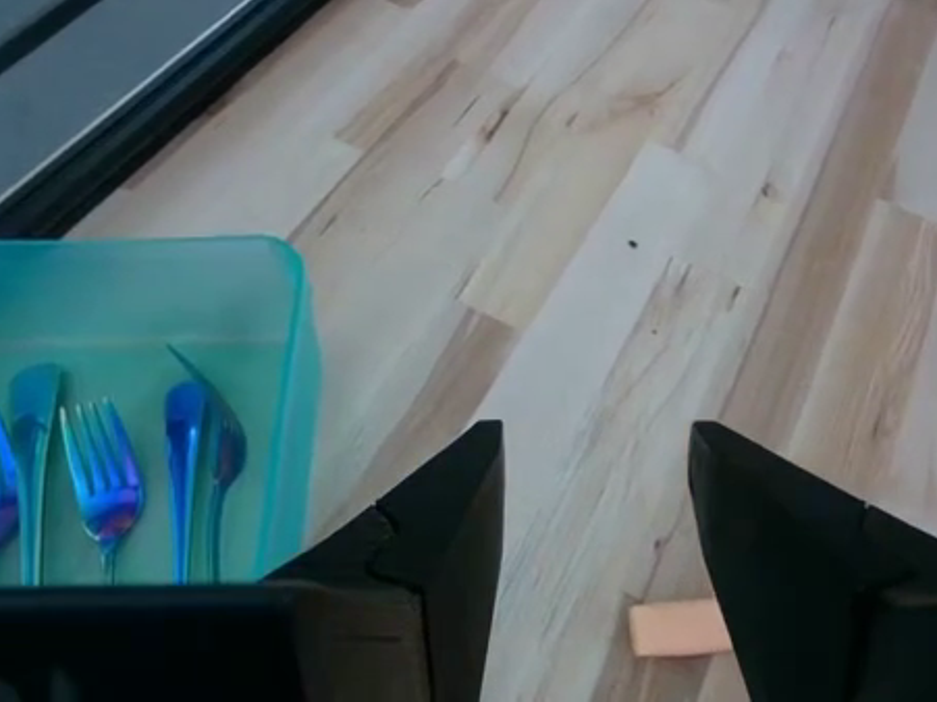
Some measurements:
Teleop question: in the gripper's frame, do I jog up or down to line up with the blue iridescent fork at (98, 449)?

down

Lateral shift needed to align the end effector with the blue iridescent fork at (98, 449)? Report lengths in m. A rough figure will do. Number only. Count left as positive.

0.20

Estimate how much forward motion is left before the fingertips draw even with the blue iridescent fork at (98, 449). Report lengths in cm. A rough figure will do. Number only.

15

